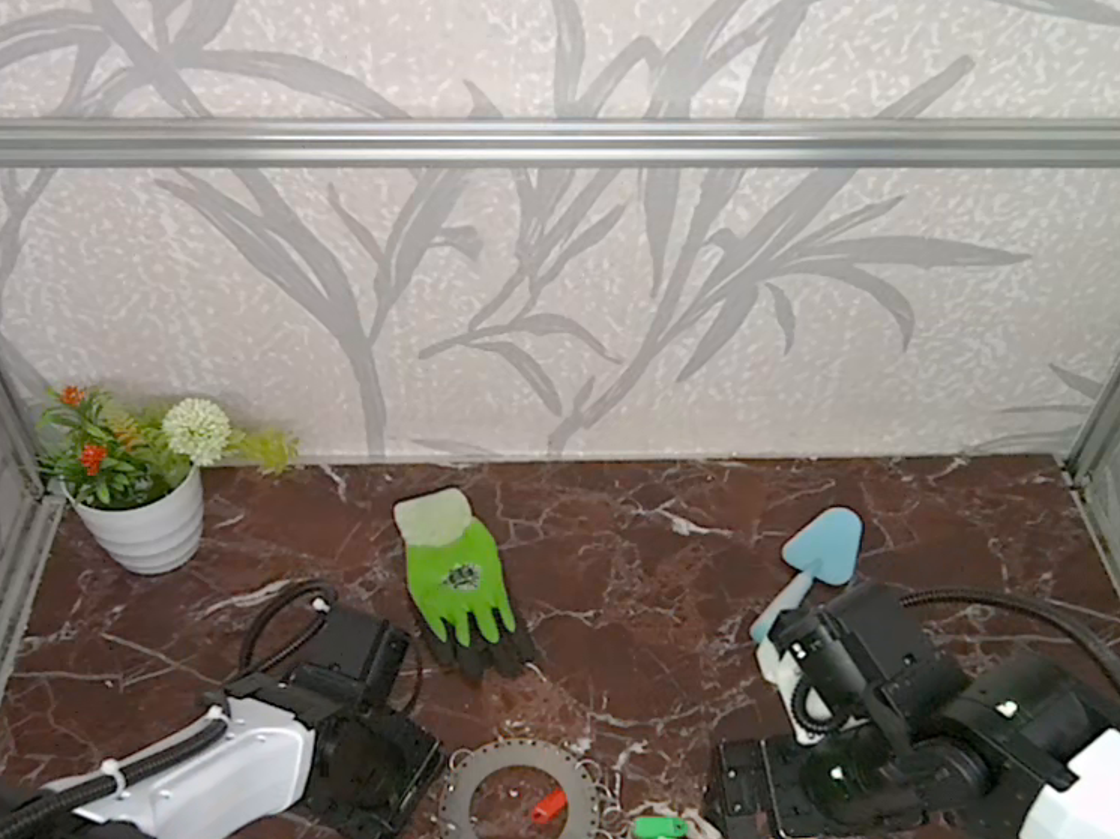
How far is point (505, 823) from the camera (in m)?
0.960
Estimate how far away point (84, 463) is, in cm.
102.3
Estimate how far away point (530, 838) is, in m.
0.950
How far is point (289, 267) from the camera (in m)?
1.080
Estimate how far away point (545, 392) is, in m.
1.206
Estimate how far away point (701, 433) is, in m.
1.247
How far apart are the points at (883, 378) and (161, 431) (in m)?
0.753
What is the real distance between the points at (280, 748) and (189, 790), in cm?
8.2
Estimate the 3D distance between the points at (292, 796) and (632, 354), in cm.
67.9
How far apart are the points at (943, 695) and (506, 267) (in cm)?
65.7
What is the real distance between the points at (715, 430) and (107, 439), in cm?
64.4
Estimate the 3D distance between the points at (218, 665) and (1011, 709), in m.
0.752
